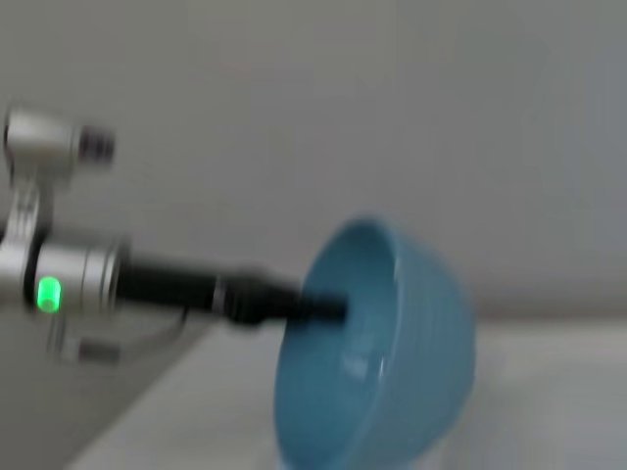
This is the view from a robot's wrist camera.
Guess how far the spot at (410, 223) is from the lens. 62.4 centimeters
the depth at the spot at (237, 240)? 76.1 centimeters
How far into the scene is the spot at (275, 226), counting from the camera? 71.6 centimeters
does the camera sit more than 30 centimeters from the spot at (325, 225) Yes
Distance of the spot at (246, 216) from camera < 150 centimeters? Yes
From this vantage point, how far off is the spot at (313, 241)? 70.1 centimeters
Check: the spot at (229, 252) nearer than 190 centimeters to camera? Yes
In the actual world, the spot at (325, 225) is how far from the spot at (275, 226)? 7.1 centimeters
